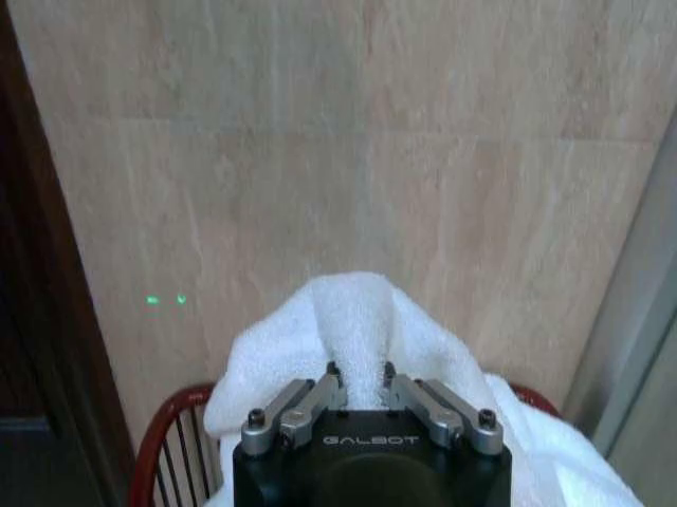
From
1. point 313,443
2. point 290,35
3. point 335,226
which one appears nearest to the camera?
point 313,443

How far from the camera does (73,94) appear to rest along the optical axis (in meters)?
0.299

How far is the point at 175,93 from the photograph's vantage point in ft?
0.976

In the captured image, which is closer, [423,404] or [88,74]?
[423,404]

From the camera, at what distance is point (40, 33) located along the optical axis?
0.282 metres

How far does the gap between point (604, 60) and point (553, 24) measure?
54 mm

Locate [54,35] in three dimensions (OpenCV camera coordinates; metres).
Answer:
(-0.237, -0.138, 0.282)

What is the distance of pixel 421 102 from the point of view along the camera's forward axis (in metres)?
0.302

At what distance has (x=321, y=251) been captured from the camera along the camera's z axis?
0.353 meters

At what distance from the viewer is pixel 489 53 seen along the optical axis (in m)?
0.286

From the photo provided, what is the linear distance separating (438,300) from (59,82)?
0.393m

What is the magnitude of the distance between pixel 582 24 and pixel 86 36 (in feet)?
1.354

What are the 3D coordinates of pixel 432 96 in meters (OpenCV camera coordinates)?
(0.081, -0.107, 0.299)

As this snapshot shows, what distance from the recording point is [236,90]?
29.7 cm

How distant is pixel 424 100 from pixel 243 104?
160mm

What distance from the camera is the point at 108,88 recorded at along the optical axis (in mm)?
297

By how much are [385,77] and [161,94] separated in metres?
0.197

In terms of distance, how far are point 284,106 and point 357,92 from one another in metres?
0.065

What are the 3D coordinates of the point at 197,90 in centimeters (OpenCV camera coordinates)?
(-12.5, -11.0, 29.7)

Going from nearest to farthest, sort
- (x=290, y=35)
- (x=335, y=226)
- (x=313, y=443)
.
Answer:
(x=313, y=443) < (x=290, y=35) < (x=335, y=226)

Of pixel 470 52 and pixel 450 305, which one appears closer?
pixel 470 52

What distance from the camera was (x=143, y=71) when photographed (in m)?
0.291
